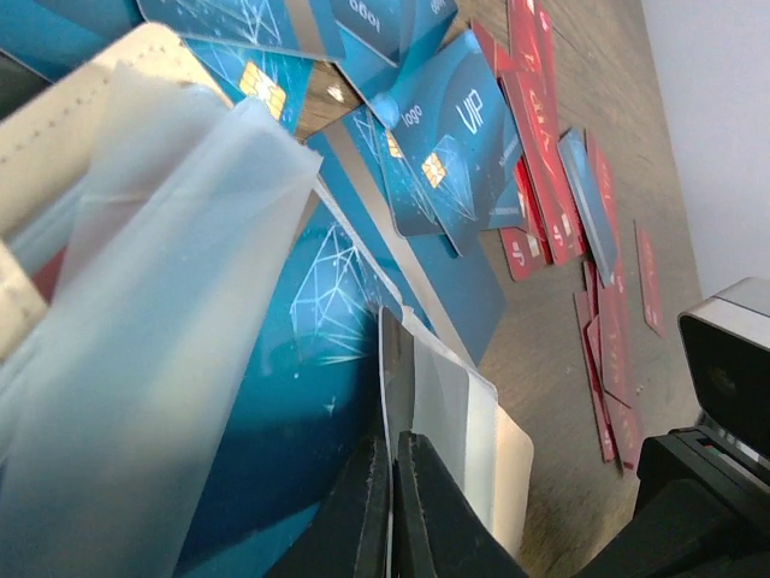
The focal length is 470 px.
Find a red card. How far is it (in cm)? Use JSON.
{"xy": [647, 271], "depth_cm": 37.4}
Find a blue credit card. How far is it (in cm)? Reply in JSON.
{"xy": [271, 77], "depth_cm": 10.2}
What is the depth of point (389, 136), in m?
0.133
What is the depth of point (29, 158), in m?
0.062
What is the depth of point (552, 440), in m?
0.189
